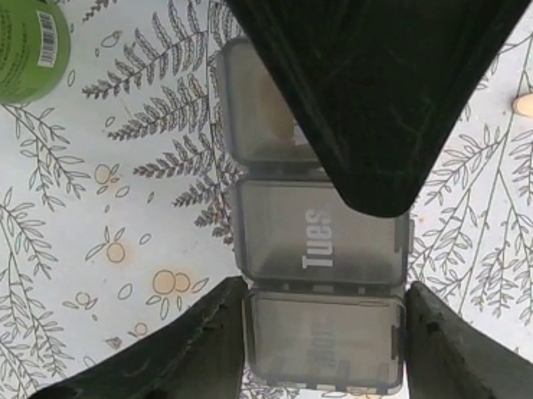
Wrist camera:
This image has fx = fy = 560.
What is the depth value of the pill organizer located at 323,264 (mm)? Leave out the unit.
127
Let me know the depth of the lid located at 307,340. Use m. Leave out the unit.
0.135
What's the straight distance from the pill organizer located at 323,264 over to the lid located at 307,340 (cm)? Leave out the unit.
2.1
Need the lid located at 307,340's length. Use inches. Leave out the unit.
1.5
